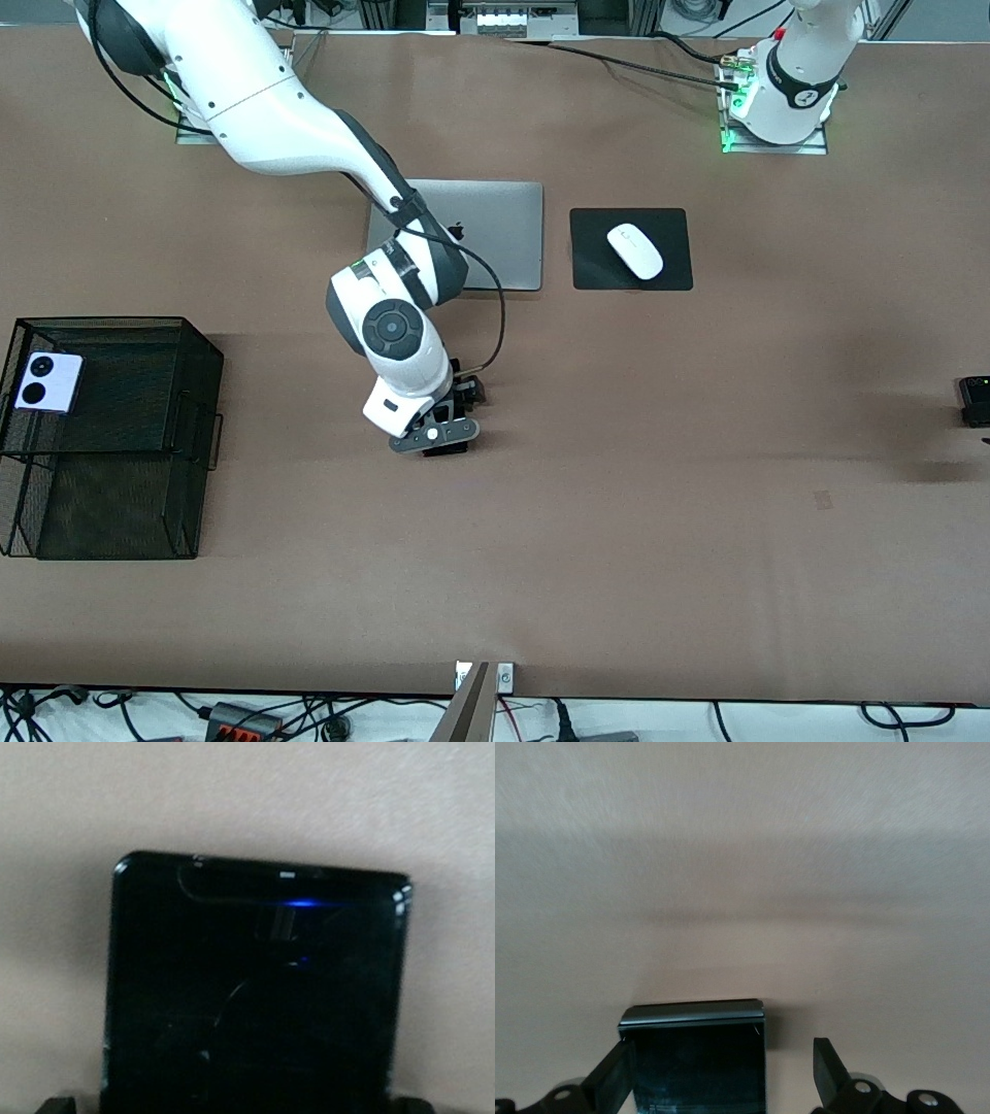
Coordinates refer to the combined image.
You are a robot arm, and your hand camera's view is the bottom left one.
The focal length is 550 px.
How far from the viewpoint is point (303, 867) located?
0.127 metres

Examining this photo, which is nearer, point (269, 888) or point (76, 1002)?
point (269, 888)

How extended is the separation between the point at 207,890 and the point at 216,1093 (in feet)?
0.161

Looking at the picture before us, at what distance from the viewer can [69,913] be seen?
0.146 meters

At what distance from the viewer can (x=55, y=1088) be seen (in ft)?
0.502

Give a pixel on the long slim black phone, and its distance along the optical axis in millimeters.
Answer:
[255, 1039], 131 millimeters

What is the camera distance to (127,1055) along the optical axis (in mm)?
136

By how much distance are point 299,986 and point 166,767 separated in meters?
0.064

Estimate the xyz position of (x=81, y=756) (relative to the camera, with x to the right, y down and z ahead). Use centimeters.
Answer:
(-4.2, -4.4, 14.0)

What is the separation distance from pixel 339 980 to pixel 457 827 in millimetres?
48

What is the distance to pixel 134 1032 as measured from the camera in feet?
0.444

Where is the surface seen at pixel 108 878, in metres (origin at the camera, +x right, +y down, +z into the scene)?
(-0.036, -0.013, 0.144)

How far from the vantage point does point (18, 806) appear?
0.472 ft

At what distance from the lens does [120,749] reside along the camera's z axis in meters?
0.139

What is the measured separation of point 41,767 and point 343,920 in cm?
8.6

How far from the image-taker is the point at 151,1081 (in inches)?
5.35
